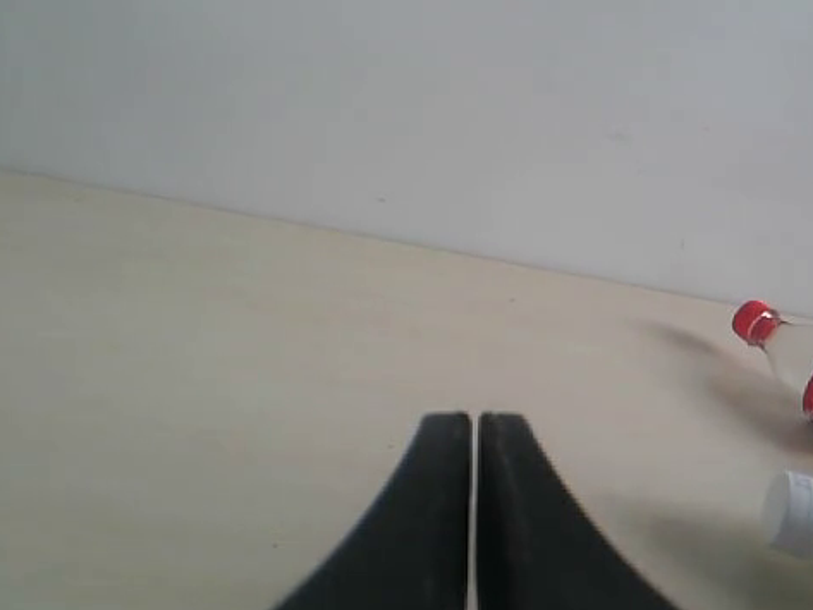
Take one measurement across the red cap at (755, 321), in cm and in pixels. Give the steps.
True size ≈ 3.1 cm
Opposite edges: (740, 338), (769, 306)
Size in pixels = √((769 − 740)² + (338 − 306)²) = 43 px
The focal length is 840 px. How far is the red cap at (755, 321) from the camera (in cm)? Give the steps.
Depth = focal length × true size / size in pixels = 840 × 3.1 / 43 = 60.6 cm
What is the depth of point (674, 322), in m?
0.674
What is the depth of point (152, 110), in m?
0.643
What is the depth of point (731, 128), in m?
0.659
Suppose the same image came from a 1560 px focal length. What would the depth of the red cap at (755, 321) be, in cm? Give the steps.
Depth = focal length × true size / size in pixels = 1560 × 3.1 / 43 = 112.5 cm
